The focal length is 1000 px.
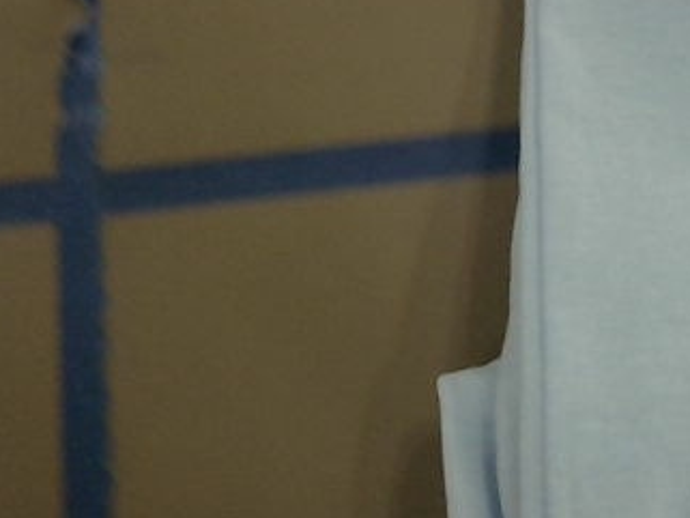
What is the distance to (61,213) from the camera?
219 millimetres

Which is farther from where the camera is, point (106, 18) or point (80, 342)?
point (106, 18)

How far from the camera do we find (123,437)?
204 millimetres

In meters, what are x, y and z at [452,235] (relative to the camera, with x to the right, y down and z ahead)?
(0.022, -0.005, 0.209)

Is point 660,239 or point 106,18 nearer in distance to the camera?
point 660,239

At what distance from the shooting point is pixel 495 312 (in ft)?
0.666

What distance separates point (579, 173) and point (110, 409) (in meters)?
0.106

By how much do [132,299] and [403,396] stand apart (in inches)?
2.33

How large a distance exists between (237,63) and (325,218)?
42 millimetres

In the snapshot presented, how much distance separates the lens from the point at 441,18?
22.4cm

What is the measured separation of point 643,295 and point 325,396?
2.64 inches

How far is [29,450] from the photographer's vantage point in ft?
0.676

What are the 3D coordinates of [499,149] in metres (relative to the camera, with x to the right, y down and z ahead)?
(0.033, -0.024, 0.213)

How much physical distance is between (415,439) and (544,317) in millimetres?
35

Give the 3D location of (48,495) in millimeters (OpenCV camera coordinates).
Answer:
(-56, 45, 203)

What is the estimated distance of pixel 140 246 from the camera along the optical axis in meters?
0.215

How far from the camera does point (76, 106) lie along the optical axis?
0.741 feet

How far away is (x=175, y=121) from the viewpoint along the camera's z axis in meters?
0.223

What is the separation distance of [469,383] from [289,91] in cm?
7.8

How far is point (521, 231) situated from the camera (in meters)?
0.205

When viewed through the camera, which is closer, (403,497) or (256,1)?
(403,497)
